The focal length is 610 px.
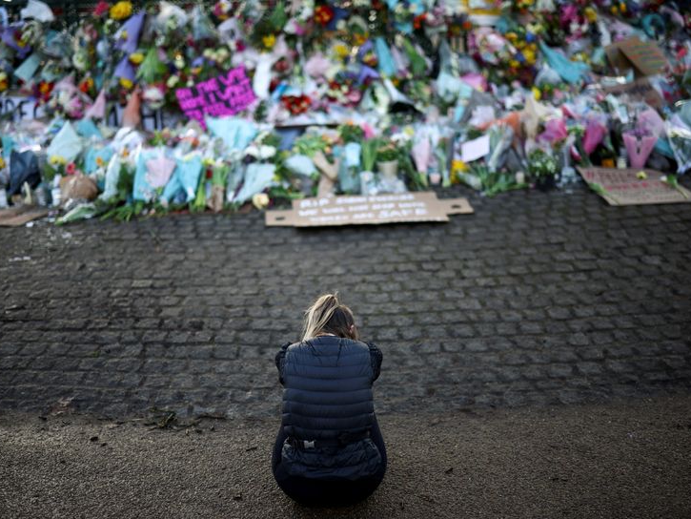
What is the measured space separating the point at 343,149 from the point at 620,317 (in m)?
4.09

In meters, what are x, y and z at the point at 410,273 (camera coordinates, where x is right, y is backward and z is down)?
(0.63, -6.01, 0.14)

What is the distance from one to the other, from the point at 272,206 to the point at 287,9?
12.0ft

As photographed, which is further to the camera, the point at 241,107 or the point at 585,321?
the point at 241,107

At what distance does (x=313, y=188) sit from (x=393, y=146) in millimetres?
1187

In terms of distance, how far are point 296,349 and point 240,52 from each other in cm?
711

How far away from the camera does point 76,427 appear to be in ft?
13.5

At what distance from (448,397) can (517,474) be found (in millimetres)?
913

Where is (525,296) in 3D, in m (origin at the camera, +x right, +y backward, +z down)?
(1.63, -5.57, 0.33)

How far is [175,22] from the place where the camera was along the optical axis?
8820 millimetres

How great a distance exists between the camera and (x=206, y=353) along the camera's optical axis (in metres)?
4.90

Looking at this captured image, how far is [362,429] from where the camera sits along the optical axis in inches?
121

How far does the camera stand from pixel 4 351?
4.96 metres

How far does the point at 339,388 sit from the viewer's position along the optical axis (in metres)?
3.02

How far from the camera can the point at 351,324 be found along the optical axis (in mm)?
3216

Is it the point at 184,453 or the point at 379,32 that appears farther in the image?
the point at 379,32

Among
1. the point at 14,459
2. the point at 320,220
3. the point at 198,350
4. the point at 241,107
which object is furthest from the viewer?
the point at 241,107

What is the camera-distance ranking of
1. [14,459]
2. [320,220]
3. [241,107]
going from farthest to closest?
[241,107]
[320,220]
[14,459]

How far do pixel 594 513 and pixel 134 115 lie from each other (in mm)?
7917

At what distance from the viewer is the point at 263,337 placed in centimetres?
510

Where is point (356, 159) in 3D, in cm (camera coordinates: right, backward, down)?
(14, -768, -125)

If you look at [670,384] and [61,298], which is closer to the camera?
[670,384]

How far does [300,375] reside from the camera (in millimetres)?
3052
